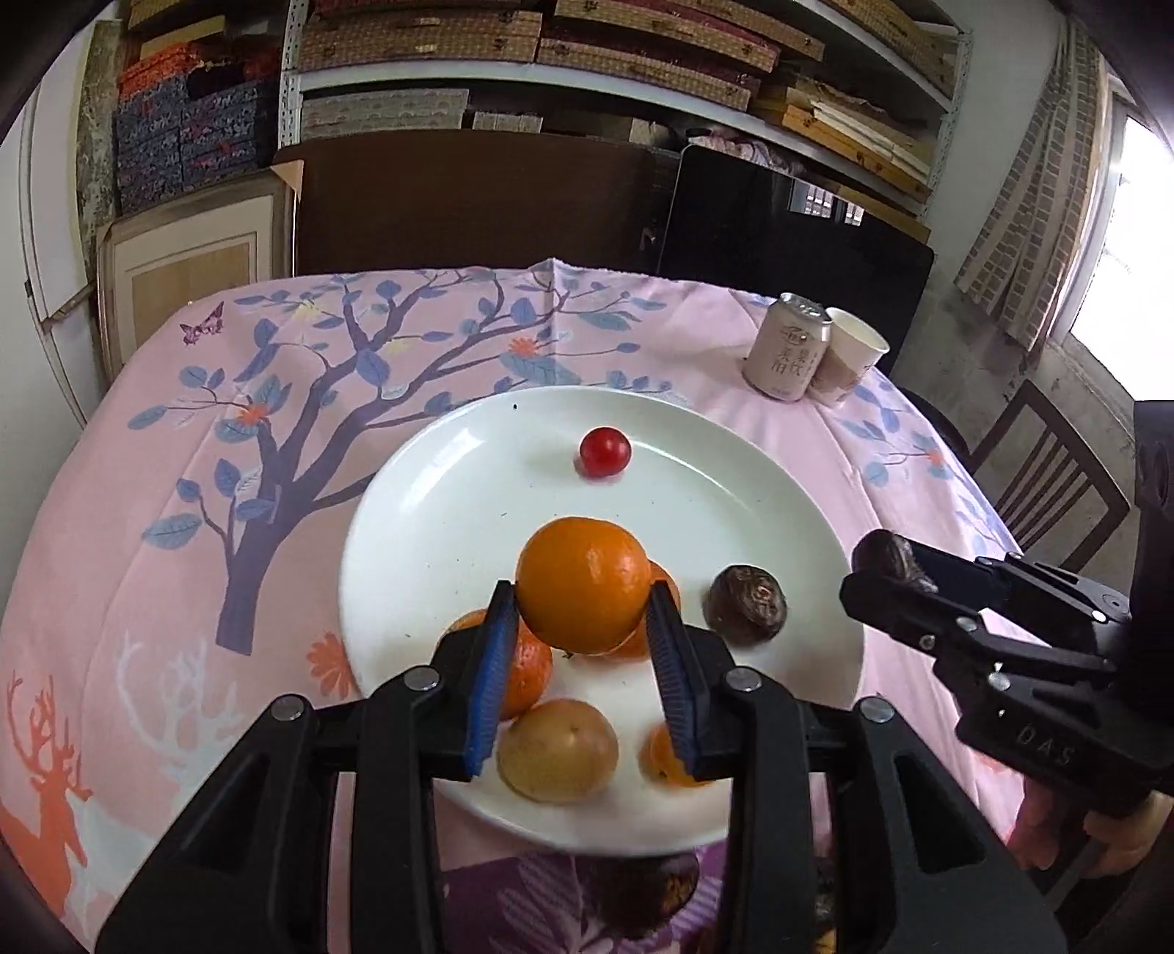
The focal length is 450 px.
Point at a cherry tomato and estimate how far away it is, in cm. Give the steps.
Position in the image: (606, 452)
Opposite edges: (579, 453), (632, 453)
Apparent span = 632 − 579 = 53 px
Physical span ≈ 3.1 cm
Distance = focal length × physical span ÷ apparent span = 450 × 3.1 ÷ 53 = 26.3 cm
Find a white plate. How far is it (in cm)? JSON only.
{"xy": [441, 514], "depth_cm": 22.5}
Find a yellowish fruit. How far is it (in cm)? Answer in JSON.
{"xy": [558, 749], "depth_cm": 12.9}
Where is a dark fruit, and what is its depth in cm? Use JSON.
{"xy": [745, 606], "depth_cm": 20.1}
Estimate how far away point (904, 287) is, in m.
1.09
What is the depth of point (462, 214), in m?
0.87
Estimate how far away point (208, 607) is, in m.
0.17
